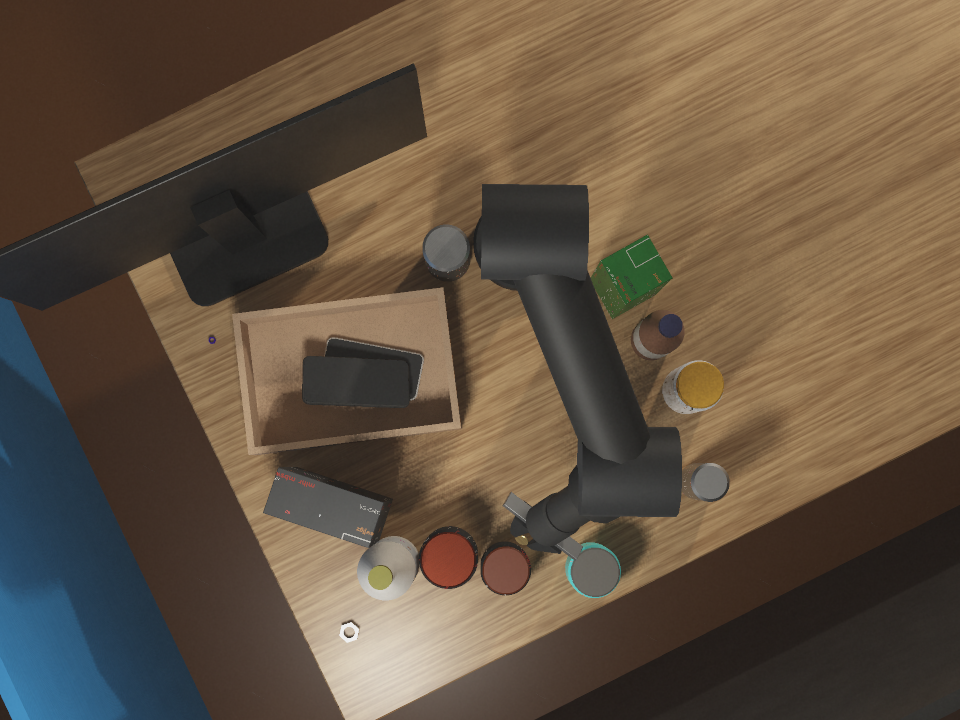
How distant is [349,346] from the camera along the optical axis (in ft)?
7.182

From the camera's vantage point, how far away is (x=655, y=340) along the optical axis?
2.034 meters

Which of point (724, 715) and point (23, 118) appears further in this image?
point (23, 118)

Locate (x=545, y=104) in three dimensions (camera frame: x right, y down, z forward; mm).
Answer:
(97, -377, 2225)

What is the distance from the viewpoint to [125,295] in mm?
2868

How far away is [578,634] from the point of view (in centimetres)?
282.3

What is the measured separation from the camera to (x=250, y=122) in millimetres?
2224

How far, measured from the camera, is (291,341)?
2.198 metres

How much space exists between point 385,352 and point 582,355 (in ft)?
1.931

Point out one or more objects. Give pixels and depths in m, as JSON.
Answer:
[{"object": "phone", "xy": [355, 382], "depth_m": 2.152}]

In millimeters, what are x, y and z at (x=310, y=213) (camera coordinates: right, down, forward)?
(-247, -214, 2204)

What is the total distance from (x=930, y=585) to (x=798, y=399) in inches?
14.77

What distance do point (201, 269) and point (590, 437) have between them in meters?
0.756

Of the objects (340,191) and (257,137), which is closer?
(257,137)

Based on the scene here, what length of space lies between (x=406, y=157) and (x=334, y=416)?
0.395 m

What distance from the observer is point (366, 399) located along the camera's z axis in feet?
7.034

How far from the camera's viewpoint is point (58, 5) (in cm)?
290.7

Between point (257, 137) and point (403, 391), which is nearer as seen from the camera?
point (257, 137)
